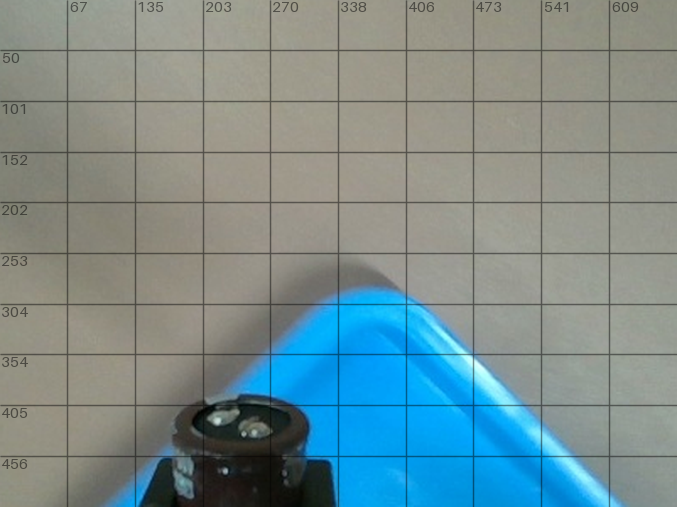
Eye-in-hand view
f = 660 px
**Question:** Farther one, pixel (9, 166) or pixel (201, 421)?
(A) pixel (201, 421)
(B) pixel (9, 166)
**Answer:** (B)

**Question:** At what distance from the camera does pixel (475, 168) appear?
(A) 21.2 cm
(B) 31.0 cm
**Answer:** (B)

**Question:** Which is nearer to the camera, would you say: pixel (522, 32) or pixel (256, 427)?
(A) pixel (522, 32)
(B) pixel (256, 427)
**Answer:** (B)

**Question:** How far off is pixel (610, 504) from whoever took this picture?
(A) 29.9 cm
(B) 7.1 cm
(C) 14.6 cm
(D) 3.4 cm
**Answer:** (A)

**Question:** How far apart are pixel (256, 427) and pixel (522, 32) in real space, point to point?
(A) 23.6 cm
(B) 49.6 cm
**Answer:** (A)

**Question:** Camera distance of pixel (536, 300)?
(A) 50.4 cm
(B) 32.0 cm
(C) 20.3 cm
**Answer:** (B)

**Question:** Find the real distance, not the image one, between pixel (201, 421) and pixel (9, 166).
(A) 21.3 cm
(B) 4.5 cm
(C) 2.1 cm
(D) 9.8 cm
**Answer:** (A)

